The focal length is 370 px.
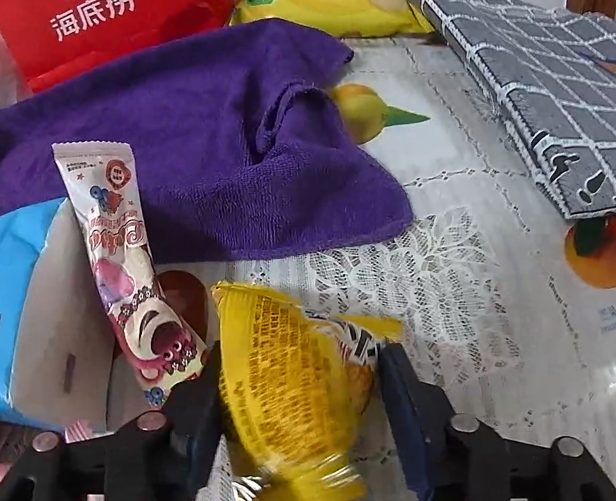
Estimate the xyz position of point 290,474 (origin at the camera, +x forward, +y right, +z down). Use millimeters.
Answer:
(73, -4, 51)

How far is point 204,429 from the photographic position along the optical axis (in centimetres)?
7.3

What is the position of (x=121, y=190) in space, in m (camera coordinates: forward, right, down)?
(0.135, -0.075, -0.024)

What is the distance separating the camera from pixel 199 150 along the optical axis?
0.21 m

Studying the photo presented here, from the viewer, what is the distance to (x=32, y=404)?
0.08 m

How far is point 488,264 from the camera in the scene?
14.4 cm

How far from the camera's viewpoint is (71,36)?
0.25 meters

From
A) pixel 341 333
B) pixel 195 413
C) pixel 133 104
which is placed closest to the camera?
pixel 195 413

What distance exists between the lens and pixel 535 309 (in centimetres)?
12.8

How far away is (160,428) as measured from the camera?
69mm

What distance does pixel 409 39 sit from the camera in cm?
28.2

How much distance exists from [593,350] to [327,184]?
13.3cm

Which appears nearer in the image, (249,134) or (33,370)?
(33,370)

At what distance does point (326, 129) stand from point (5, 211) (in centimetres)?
25.0

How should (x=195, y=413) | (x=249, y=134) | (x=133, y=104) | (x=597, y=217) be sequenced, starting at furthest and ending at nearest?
(x=133, y=104) > (x=249, y=134) > (x=597, y=217) > (x=195, y=413)

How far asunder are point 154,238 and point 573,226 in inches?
7.89

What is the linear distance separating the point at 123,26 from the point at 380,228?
0.29 meters

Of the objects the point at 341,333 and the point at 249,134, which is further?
the point at 249,134

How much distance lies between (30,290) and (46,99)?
0.967 ft

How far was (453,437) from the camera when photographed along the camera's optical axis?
0.220 feet

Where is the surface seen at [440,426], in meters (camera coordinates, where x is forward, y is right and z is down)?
(0.072, 0.030, 0.039)

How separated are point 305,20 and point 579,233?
269mm

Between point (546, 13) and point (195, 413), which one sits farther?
point (546, 13)
